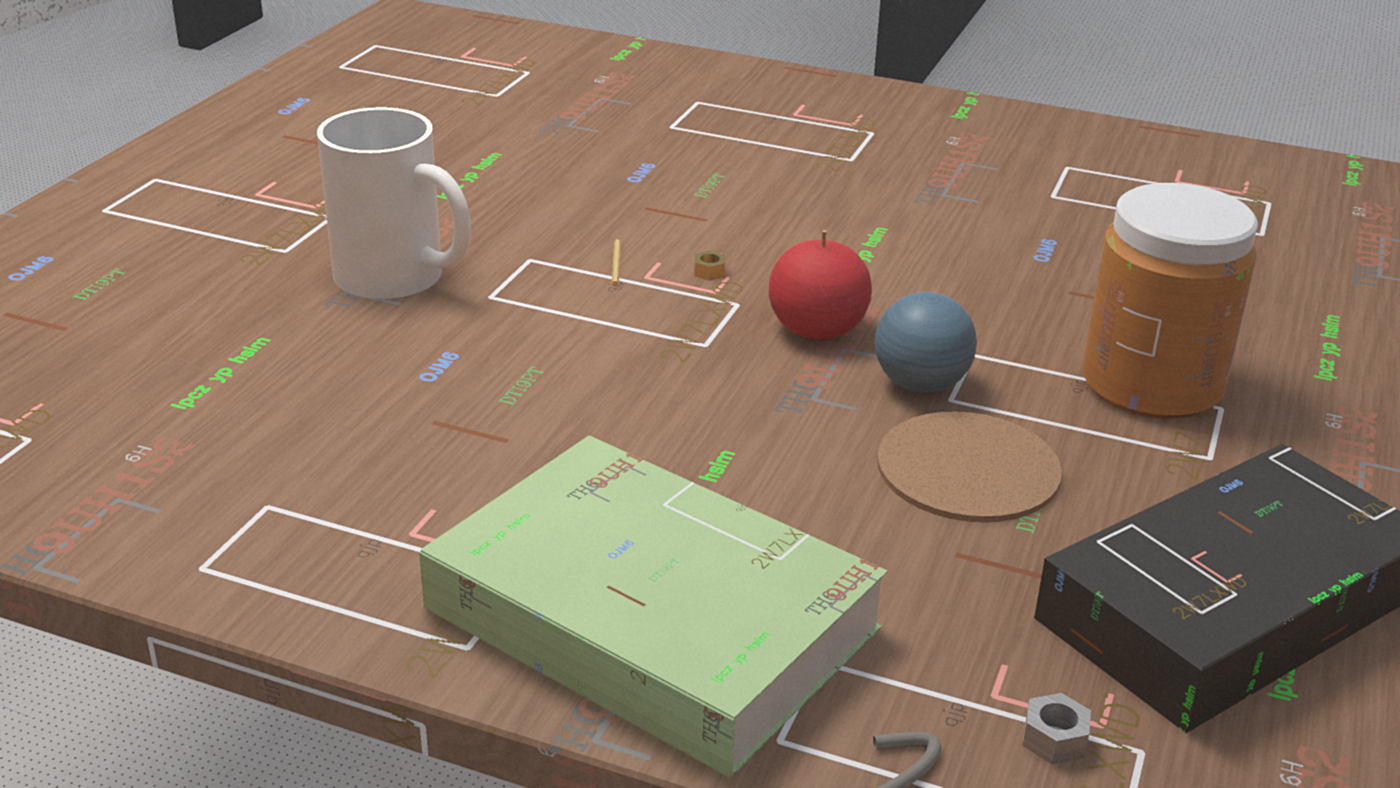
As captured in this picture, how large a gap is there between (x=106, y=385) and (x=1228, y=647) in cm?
60.6

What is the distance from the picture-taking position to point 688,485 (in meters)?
0.779

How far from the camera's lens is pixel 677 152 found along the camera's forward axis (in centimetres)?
118.9

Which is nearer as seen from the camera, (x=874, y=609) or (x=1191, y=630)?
(x=1191, y=630)

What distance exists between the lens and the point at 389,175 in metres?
0.952

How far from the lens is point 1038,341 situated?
3.179 ft

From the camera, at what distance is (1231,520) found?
2.490 feet

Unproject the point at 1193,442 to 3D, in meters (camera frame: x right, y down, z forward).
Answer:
(0.268, 0.026, 0.881)

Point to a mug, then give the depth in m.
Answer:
(386, 203), 0.960 m

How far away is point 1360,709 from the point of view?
0.707 meters

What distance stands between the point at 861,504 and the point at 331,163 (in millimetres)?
378

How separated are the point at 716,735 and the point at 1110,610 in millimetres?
185

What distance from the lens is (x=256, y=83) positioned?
1281 millimetres

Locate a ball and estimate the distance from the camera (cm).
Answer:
[925,342], 88.0 cm

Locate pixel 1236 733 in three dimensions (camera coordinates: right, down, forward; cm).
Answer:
(22.9, 14.5, 69.2)

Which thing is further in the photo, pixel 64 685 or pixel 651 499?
pixel 64 685

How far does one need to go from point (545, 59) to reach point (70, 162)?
1542mm

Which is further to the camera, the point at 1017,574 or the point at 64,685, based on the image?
the point at 64,685

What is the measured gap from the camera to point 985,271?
104.3 cm
